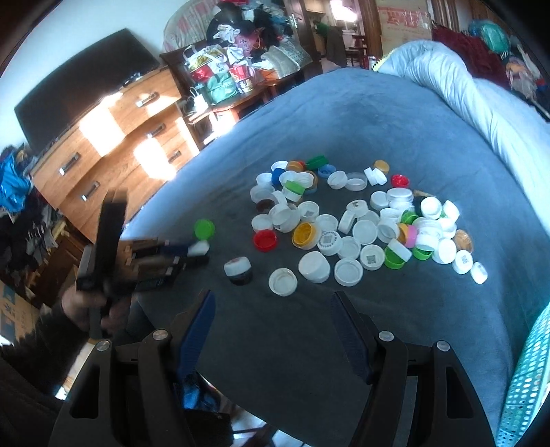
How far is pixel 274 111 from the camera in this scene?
0.563 metres

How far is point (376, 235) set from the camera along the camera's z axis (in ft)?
0.780

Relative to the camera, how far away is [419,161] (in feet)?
1.076

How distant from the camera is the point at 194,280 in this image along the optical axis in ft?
0.894

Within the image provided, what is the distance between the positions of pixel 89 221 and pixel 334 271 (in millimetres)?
1058

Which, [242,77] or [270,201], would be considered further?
[242,77]

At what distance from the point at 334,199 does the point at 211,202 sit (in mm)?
210

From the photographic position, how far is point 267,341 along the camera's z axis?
204mm

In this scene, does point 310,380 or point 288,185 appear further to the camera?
point 288,185

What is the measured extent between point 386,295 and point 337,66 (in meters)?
4.039

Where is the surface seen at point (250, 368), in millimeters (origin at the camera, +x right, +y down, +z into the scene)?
(-21, 137, 191)

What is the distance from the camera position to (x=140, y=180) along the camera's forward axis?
2.950ft

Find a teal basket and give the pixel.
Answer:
[526,384]

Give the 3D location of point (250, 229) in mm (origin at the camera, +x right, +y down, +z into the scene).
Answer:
(-29, -12, 302)

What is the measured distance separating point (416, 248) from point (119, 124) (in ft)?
3.445

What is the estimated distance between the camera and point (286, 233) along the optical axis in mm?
284

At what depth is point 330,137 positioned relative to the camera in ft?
1.384

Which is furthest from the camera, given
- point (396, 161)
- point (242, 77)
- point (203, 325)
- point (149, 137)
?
point (242, 77)
